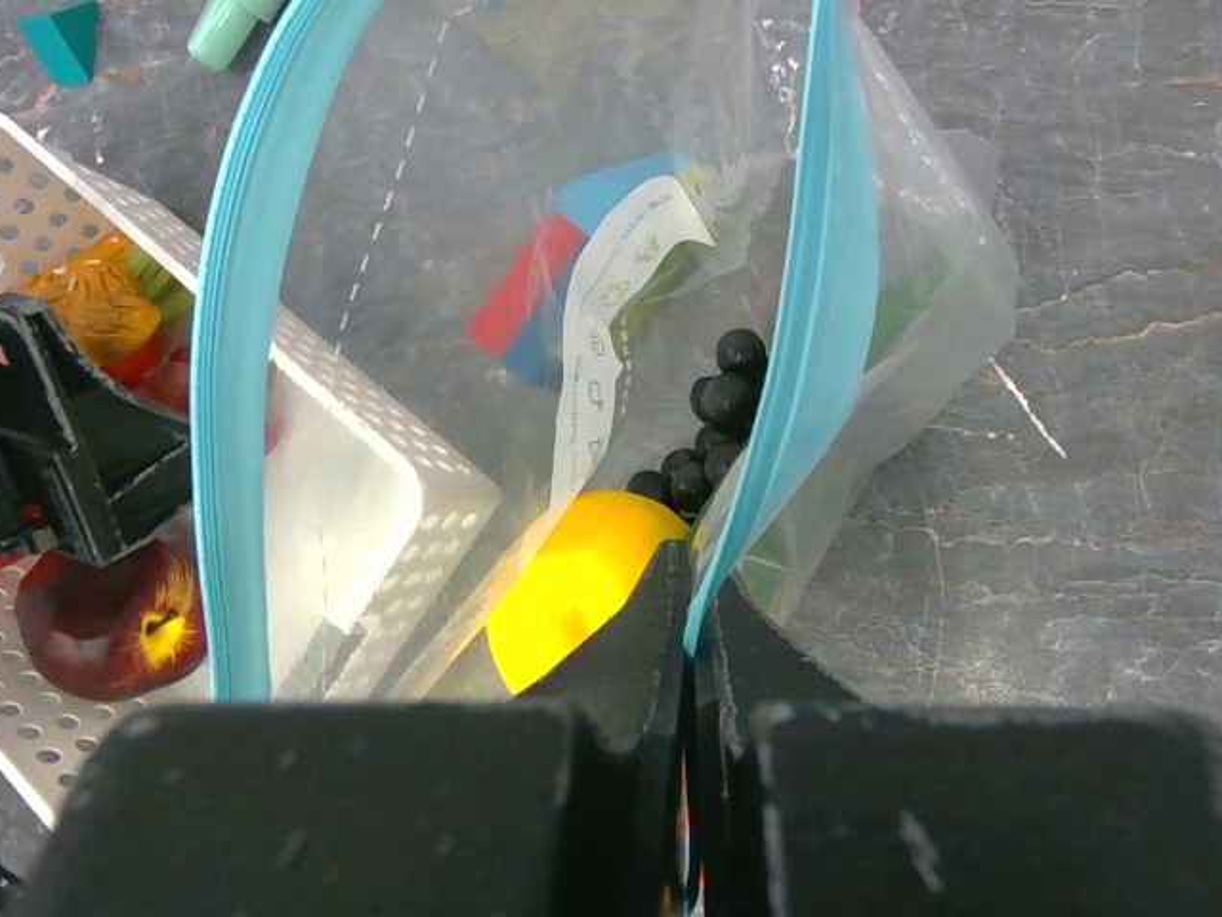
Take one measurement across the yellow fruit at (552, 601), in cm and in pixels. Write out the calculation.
Physical size: about 6.8 cm
Endpoints: (496, 664), (647, 499)
Size in pixels = sqrt((647 - 496)^2 + (664 - 499)^2) = 224 px
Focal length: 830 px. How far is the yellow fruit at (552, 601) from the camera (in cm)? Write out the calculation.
Depth = focal length * physical size / size in pixels = 830 * 6.8 / 224 = 25.2 cm
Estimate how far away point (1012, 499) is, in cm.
31.8
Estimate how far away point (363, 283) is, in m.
0.40
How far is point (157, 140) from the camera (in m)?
0.44
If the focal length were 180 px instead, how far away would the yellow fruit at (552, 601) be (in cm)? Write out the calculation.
Depth = focal length * physical size / size in pixels = 180 * 6.8 / 224 = 5.5 cm
